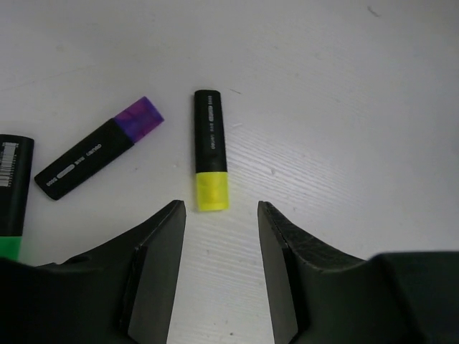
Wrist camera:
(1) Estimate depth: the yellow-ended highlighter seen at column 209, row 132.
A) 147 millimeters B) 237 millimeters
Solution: B)
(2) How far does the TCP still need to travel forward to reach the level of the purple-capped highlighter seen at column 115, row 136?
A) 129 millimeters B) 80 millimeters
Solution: B)
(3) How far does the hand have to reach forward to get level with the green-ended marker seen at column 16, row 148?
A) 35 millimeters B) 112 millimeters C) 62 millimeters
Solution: C)
